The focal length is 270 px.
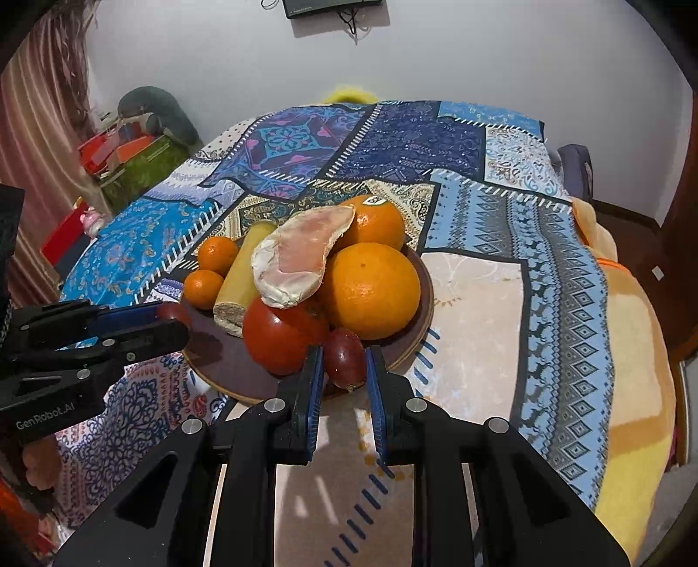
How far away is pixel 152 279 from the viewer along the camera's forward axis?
24.6 cm

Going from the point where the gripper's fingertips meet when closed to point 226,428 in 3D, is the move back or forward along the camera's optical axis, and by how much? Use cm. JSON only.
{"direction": "back", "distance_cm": 6.0}

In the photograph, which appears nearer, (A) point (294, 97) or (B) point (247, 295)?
(B) point (247, 295)

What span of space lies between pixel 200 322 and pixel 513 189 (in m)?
0.357

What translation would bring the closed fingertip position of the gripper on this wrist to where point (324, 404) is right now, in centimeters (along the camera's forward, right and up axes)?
(2.2, -1.1, -3.2)

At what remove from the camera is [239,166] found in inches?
13.31

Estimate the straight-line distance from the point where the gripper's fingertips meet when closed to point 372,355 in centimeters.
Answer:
2.6

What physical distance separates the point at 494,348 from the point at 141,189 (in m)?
1.530

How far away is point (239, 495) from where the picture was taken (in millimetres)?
44

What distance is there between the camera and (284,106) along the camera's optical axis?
106.4 cm

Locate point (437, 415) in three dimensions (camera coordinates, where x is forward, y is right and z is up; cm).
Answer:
(7.2, 3.0, -3.9)

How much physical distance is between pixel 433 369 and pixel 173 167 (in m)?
1.616

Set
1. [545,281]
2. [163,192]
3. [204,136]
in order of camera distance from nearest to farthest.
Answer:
[545,281], [163,192], [204,136]

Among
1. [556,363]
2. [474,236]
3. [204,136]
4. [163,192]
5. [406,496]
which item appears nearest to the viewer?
[406,496]

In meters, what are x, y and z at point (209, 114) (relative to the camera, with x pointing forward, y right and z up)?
(1.108, -0.709, 0.950)

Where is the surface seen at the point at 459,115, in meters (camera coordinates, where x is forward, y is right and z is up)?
(0.342, 0.195, 0.284)

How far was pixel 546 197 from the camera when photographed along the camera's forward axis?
0.798ft

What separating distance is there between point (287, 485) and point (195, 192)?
402 mm

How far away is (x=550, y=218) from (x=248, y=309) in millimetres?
322

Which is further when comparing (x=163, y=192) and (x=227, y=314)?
(x=163, y=192)

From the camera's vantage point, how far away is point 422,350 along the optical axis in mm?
163

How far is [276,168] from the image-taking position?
14.14 inches

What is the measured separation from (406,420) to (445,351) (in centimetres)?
9.6

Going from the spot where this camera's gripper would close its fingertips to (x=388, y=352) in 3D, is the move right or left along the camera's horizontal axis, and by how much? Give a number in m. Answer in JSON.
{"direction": "right", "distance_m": 0.027}

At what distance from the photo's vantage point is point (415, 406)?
0.252 feet

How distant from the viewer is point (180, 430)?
6.1cm

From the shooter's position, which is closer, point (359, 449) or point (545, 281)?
point (359, 449)
